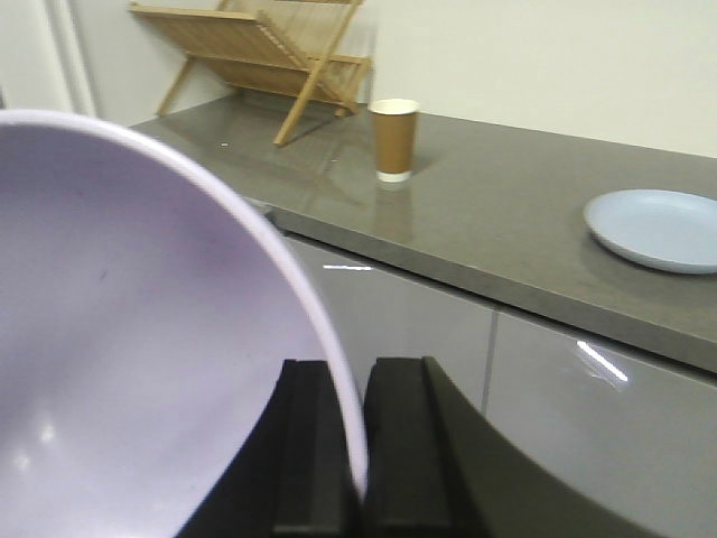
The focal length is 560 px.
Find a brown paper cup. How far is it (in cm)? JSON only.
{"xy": [394, 114], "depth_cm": 93.4}
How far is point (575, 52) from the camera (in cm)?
113.7
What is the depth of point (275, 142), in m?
1.18
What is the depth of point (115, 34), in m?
1.28
